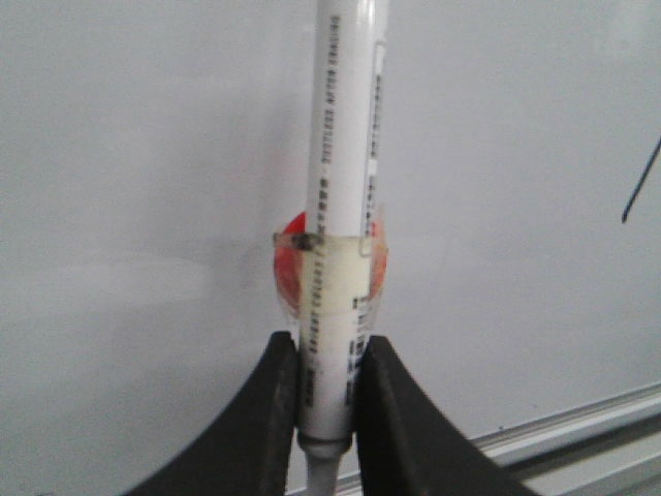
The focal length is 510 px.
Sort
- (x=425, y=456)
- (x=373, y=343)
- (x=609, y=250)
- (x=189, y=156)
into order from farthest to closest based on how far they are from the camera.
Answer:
(x=609, y=250), (x=189, y=156), (x=373, y=343), (x=425, y=456)

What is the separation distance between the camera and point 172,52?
13.8cm

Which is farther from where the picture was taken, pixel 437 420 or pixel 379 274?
pixel 379 274

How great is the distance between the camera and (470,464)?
0.069m

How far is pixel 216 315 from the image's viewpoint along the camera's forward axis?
167 mm

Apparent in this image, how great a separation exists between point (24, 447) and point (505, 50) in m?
0.200

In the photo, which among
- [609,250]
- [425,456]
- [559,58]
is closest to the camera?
[425,456]

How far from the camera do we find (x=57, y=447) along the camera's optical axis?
0.163 m

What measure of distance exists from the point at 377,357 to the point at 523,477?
22.8cm

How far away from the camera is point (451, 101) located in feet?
0.559

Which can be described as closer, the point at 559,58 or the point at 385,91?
the point at 385,91

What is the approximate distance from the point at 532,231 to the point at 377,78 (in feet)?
0.406

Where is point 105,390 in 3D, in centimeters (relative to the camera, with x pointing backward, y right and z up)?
(-16.3, -7.1, -5.1)

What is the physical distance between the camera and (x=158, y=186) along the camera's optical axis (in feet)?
0.486

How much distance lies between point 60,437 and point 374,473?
0.396 feet

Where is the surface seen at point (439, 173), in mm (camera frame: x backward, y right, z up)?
(-178, 38, 19)

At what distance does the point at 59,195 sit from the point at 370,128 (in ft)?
0.285

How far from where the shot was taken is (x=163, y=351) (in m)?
0.165

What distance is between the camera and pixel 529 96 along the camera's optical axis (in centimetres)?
18.2

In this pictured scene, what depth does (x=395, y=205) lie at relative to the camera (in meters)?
0.176

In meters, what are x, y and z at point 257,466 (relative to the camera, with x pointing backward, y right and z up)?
(-0.067, -0.010, -0.031)

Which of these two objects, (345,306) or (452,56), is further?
(452,56)
